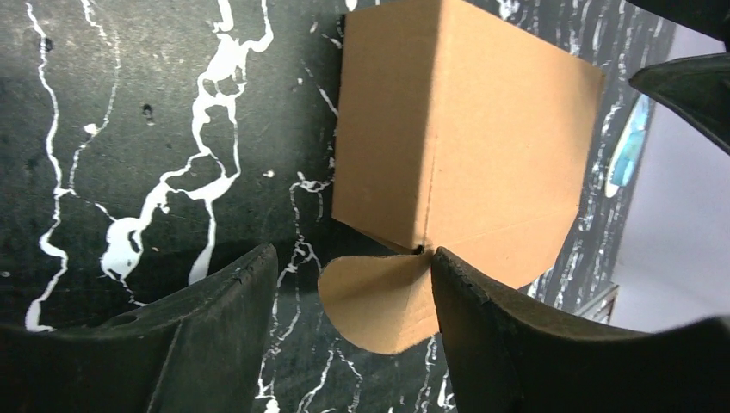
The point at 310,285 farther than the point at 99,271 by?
About 6.2cm further away.
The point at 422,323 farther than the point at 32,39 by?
About 6.6cm further away.
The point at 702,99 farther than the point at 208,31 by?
About 6.8cm further away.
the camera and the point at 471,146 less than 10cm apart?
no
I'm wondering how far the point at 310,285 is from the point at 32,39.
I get 13.1cm.
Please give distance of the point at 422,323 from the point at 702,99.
About 18.8cm.
